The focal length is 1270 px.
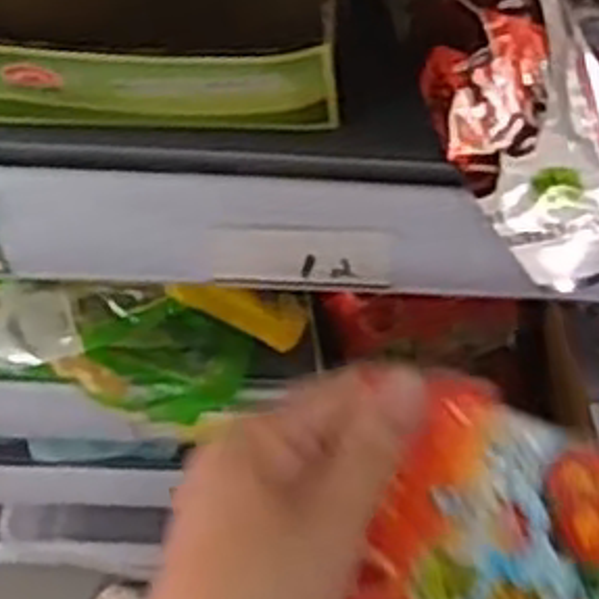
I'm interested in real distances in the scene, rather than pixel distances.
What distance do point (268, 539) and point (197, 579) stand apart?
0.079ft

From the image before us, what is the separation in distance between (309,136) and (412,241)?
45 mm

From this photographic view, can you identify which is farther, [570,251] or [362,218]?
[362,218]

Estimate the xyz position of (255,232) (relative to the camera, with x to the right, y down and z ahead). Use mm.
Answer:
(-14, -21, 402)

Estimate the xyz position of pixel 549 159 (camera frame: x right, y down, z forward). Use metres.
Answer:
(0.068, -0.038, 0.342)

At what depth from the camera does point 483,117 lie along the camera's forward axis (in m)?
0.354

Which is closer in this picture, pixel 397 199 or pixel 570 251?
pixel 570 251

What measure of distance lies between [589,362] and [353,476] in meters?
0.280

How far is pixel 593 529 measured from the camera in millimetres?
418

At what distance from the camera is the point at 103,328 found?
2.078ft

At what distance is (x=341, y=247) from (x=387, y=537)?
0.335ft

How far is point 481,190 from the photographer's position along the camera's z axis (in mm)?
365

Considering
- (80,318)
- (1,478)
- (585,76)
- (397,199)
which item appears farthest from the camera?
(1,478)

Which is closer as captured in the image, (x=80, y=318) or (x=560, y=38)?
(x=560, y=38)

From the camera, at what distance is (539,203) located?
0.352m

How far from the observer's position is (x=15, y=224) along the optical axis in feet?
1.328

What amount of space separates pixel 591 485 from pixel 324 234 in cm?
12.3

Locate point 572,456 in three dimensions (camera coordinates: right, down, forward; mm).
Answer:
(91, 52, 417)

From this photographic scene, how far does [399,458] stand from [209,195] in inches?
4.13

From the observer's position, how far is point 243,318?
629 mm

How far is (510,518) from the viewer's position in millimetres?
418

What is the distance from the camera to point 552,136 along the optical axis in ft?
1.114

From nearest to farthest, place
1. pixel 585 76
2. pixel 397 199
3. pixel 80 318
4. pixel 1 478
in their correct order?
pixel 585 76
pixel 397 199
pixel 80 318
pixel 1 478
